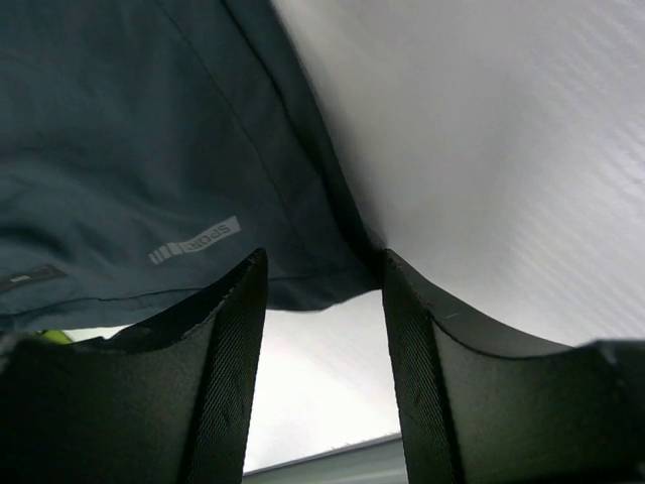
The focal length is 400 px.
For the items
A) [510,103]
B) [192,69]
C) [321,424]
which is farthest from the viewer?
[321,424]

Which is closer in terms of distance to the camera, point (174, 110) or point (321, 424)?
point (174, 110)

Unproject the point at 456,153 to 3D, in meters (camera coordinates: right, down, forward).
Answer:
(0.041, -0.029, 0.128)

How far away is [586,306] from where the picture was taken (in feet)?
0.447

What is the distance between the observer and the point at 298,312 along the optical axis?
7.68 inches

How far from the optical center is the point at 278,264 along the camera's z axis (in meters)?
0.178

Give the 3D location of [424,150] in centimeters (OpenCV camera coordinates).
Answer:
(3.1, -3.1, 13.2)

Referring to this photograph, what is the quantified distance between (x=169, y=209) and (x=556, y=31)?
6.65 inches

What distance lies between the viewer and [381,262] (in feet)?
0.519

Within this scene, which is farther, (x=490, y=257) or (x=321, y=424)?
(x=321, y=424)

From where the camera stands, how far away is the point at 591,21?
9.8 cm

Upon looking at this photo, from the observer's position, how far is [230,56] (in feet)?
0.491

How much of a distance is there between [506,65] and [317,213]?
86 mm

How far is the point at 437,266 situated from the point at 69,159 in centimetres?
19.1

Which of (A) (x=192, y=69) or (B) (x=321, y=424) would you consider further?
(B) (x=321, y=424)

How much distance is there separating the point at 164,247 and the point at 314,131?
10.7cm

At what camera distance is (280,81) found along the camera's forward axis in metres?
0.143

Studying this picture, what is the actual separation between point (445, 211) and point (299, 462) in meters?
0.240

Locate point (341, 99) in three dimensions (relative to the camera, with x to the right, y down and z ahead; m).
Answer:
(0.003, -0.050, 0.135)

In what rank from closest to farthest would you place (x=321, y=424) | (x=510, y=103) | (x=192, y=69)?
(x=510, y=103)
(x=192, y=69)
(x=321, y=424)

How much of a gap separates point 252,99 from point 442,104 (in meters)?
0.074

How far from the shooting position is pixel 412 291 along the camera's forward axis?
0.349 ft

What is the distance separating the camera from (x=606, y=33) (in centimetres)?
9.8
